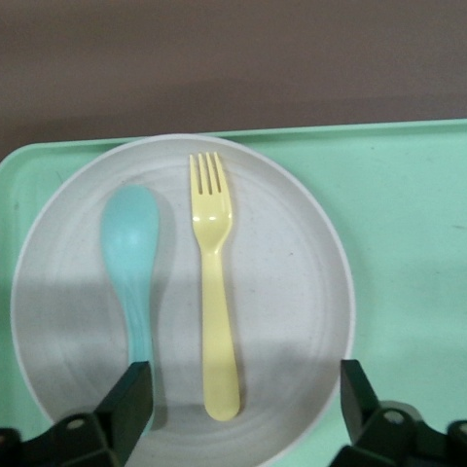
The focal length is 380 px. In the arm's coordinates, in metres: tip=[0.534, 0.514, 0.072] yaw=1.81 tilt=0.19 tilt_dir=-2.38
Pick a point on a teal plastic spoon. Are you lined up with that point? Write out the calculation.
Teal plastic spoon: pixel (133, 264)
Going straight down, the gripper lands at: (262, 339)
Gap right in the image ~ -0.070 m
Gap up in the image ~ 0.047 m
Image right, in the arm's axes = (cos(yaw), sin(yaw)) = (cos(1.81), sin(1.81)) = (-0.237, 0.972)
Image up, in the arm's axes = (-sin(yaw), cos(yaw)) = (-0.972, -0.237)
Move = gap right * image right + gap up * image up = -0.070 * (-0.237, 0.972) + 0.047 * (-0.972, -0.237) = (-0.029, -0.079) m
New position = tip + move = (0.534, 0.514) + (-0.029, -0.079) = (0.505, 0.435) m
Distance to move = sqrt((-0.029)**2 + (-0.079)**2) = 0.084 m
Lined up (within 0.02 m)? 0.084 >= 0.02, so no
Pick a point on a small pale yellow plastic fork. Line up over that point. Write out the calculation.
Small pale yellow plastic fork: pixel (212, 282)
Going straight down, the gripper lands at: (262, 339)
Gap right in the image ~ -0.027 m
Gap up in the image ~ 0.035 m
Image right, in the arm's axes = (cos(yaw), sin(yaw)) = (cos(1.81), sin(1.81)) = (-0.237, 0.972)
Image up, in the arm's axes = (-sin(yaw), cos(yaw)) = (-0.972, -0.237)
Move = gap right * image right + gap up * image up = -0.027 * (-0.237, 0.972) + 0.035 * (-0.972, -0.237) = (-0.028, -0.035) m
New position = tip + move = (0.534, 0.514) + (-0.028, -0.035) = (0.506, 0.479) m
Distance to move = sqrt((-0.028)**2 + (-0.035)**2) = 0.045 m
Lined up before the move (within 0.02 m)? 0.045 >= 0.02, so no
